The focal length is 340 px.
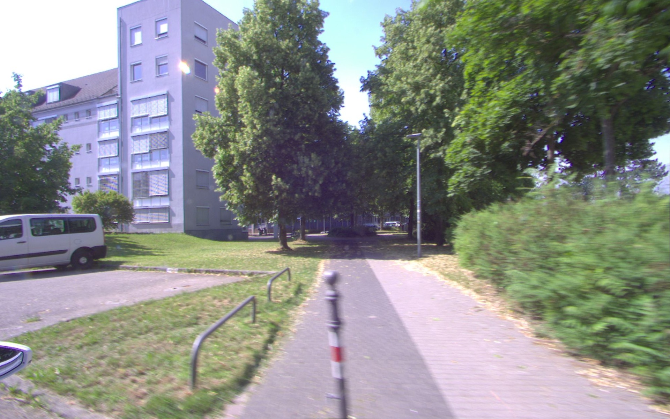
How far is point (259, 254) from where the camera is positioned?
15807 mm

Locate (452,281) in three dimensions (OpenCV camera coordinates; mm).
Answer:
(2801, 1505, 8216)

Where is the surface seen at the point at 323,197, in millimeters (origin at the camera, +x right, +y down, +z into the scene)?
(-541, -807, 15676)

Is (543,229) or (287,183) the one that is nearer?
(543,229)

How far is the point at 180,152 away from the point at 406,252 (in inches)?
851

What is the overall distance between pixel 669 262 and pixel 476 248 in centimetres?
382

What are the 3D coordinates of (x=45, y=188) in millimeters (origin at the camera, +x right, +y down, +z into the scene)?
(-14331, -1326, 16950)

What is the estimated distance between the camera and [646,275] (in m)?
3.26

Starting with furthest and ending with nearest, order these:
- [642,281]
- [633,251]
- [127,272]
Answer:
[127,272]
[633,251]
[642,281]

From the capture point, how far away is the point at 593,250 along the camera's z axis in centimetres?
385

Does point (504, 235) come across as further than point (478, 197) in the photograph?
No

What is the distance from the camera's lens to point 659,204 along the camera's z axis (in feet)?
13.6

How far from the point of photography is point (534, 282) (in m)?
4.92

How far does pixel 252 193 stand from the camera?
14.9m

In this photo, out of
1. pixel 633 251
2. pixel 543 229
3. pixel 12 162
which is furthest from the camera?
pixel 12 162

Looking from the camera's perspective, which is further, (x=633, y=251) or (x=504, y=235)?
(x=504, y=235)

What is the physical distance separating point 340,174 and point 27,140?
15.1 metres

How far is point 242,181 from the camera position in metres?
16.5

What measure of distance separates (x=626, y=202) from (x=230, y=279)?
26.2ft

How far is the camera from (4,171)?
17181mm

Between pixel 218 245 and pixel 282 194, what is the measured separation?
34.1 ft

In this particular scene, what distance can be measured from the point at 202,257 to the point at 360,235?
18.6 metres

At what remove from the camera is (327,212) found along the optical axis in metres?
15.7
